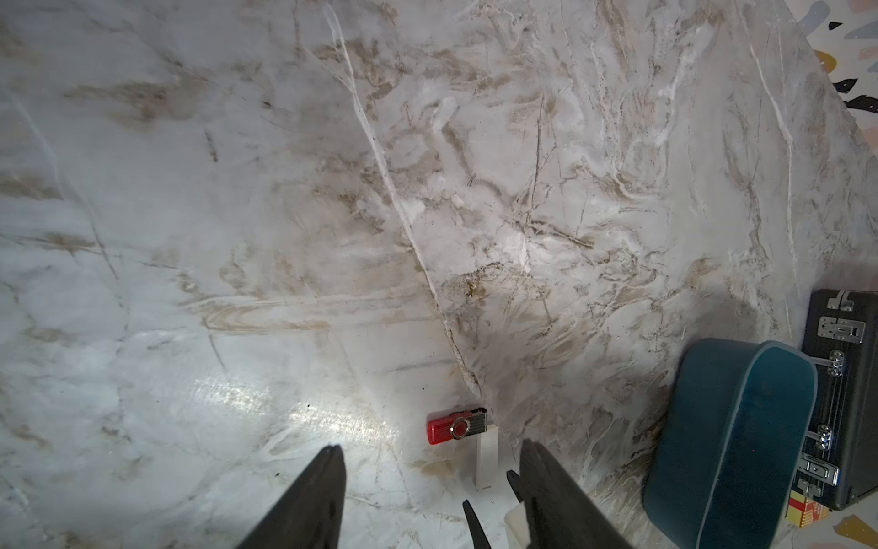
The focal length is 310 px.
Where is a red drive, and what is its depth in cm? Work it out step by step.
Pixel: (464, 424)
Endpoints: (427, 432), (486, 420)
Span in the image = sqrt((486 - 427)^2 + (432 - 420)^2) = 60 px
Physical span: about 5.3 cm
Distance = focal length * physical span / span in the image = 310 * 5.3 / 60 = 27.4 cm
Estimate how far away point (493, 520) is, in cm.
29.4
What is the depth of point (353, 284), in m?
0.226
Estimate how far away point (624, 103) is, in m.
0.301
